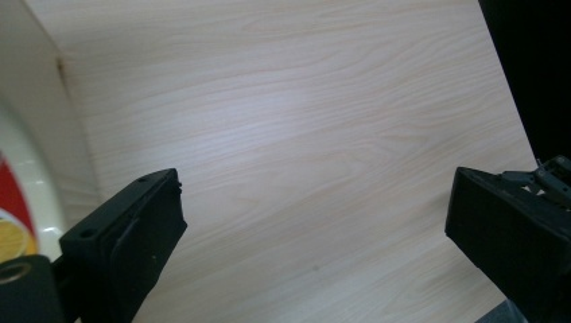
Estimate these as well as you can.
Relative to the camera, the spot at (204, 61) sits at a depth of 11.6 inches.
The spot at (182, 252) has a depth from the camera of 10.4 inches.
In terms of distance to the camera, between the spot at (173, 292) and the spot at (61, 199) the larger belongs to the spot at (173, 292).
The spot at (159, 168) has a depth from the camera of 10.5 inches.
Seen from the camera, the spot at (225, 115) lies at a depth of 11.6 inches.
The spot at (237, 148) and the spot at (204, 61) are 3.7 inches apart.
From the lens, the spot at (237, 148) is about 11.6 inches away.
